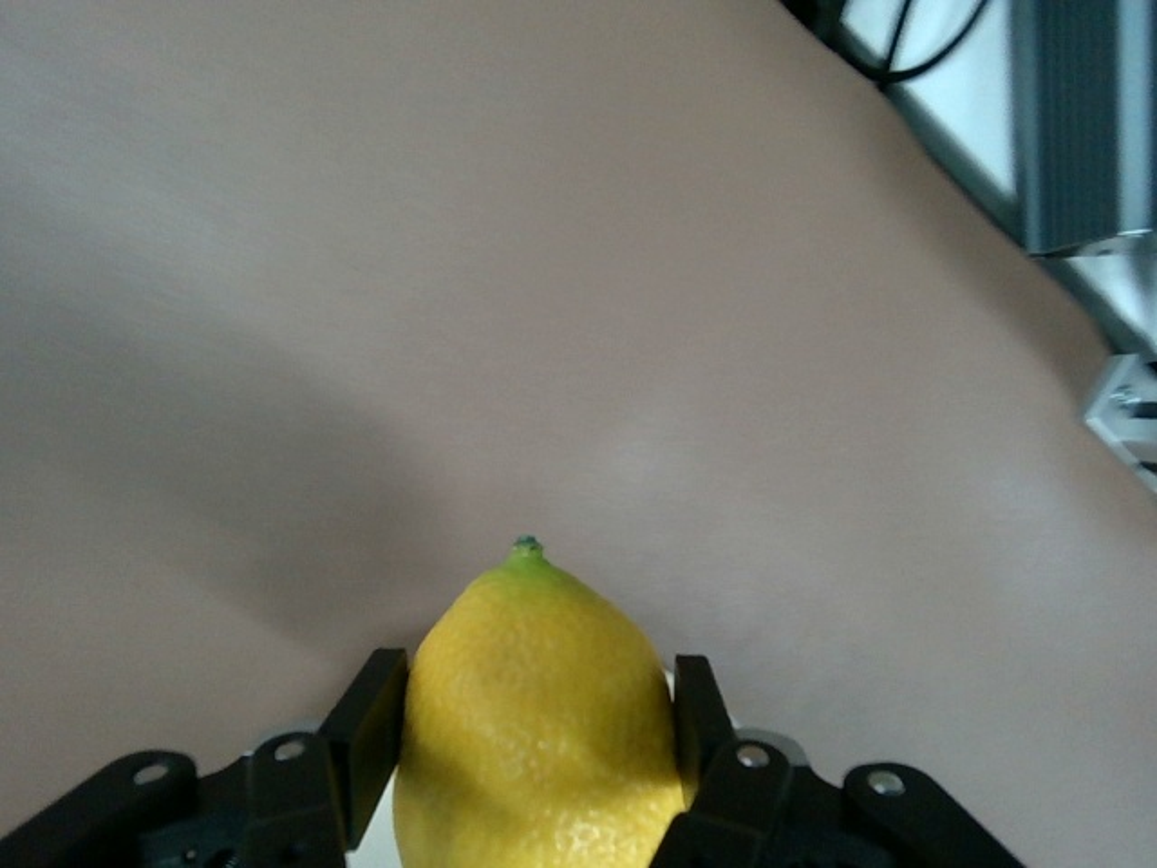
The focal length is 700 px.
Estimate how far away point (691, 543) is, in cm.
29.3
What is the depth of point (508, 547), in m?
0.276
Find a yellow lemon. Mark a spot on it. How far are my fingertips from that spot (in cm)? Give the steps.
Where the fingertips would meet: pixel (540, 706), depth ~ 16.4 cm
Yellow lemon: pixel (536, 722), depth ~ 12.4 cm
Forward = object depth - fingertip depth = 12.4 - 16.4 = -4.0 cm
Right of the fingertips ~ 0.2 cm
Down from the fingertips ~ -1.2 cm
Straight-line distance = sqrt(forward**2 + right**2 + down**2) = sqrt((-4.0)**2 + 0.2**2 + (-1.2)**2) = 4.2 cm
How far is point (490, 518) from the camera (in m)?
0.273
